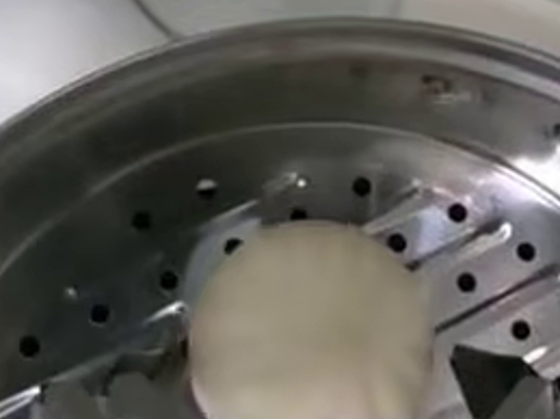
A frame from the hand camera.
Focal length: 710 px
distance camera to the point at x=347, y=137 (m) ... 0.25
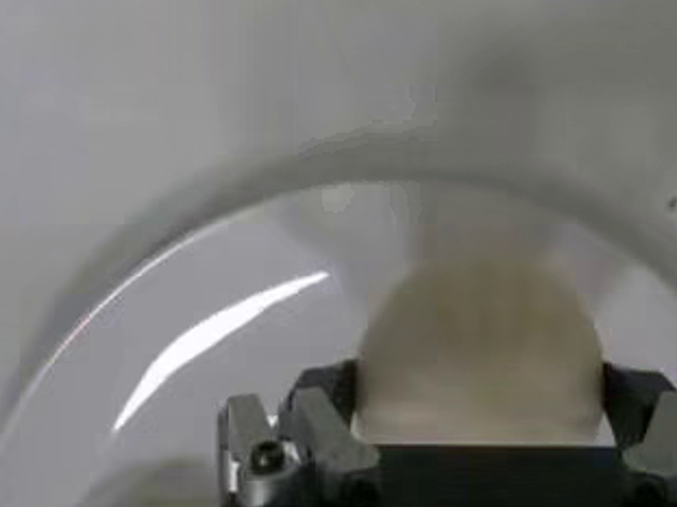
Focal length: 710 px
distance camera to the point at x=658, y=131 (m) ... 0.31
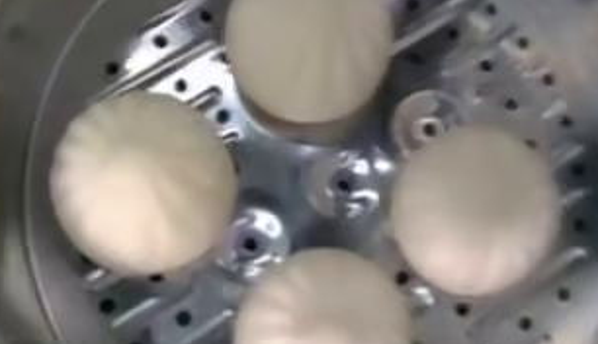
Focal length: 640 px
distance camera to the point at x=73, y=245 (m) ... 0.29
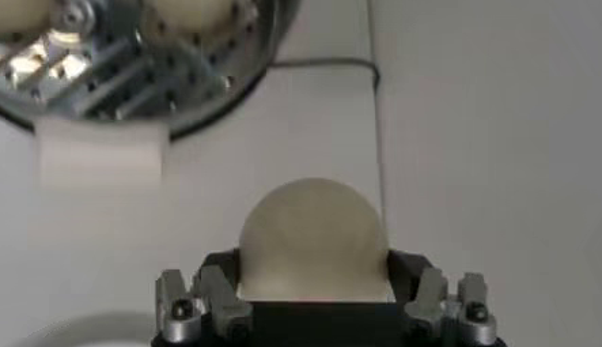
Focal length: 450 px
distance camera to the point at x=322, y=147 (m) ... 0.57
